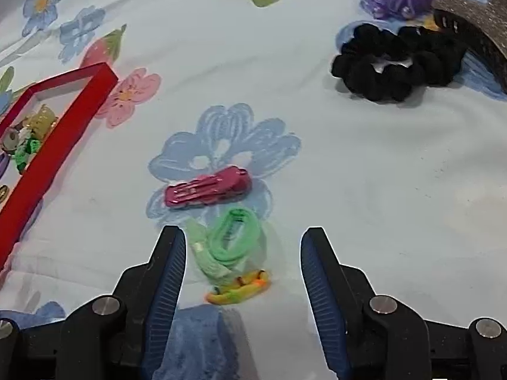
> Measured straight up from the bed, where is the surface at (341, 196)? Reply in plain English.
The surface at (341, 196) is 0.000 metres above the bed.
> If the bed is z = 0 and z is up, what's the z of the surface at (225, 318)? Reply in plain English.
Measured up from the bed, the surface at (225, 318) is at 0.026 metres.
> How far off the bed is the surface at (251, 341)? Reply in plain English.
Measured up from the bed, the surface at (251, 341) is at 0.023 metres.
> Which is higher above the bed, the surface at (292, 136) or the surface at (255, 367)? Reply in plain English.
The one that's higher is the surface at (255, 367).
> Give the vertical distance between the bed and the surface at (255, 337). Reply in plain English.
The surface at (255, 337) is 0.023 metres above the bed.
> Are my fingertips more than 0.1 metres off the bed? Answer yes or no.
no
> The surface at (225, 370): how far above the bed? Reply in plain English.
Relative to the bed, the height of the surface at (225, 370) is 0.023 metres.
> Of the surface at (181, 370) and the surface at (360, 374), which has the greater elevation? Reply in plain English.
Of the surface at (181, 370) and the surface at (360, 374), the surface at (360, 374) is higher.
